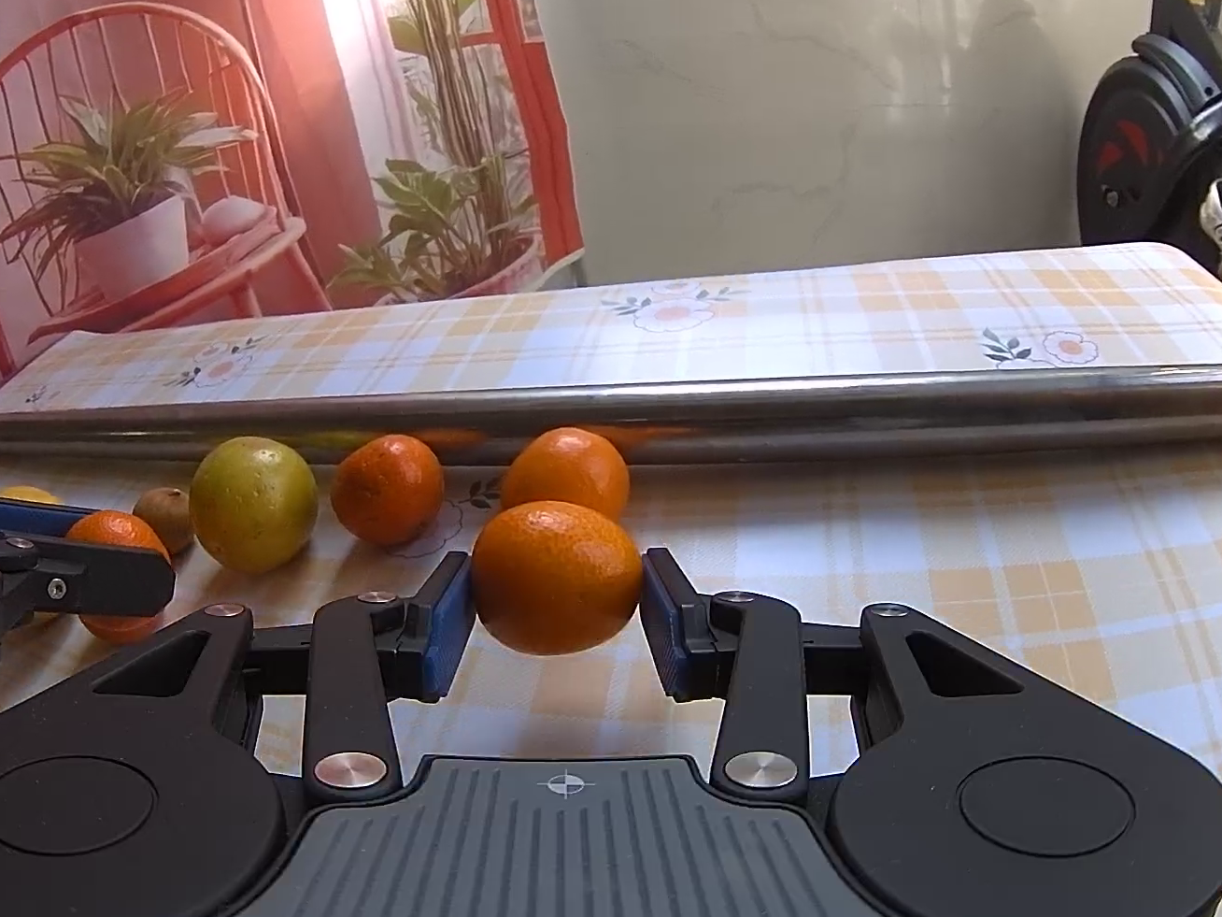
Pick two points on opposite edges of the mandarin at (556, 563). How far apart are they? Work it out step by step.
True size ~ 3.0 cm
Edges: (556, 502), (556, 653)
Apparent size = 653 - 502 = 151 px
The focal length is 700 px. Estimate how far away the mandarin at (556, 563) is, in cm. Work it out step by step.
Distance = focal length * true size / apparent size = 700 * 3.0 / 151 = 13.9 cm
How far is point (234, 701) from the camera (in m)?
0.07
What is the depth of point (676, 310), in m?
0.34
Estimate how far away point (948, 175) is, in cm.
111.9
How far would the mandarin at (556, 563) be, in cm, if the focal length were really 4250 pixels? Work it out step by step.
Distance = focal length * true size / apparent size = 4250 * 3.0 / 151 = 84.4 cm
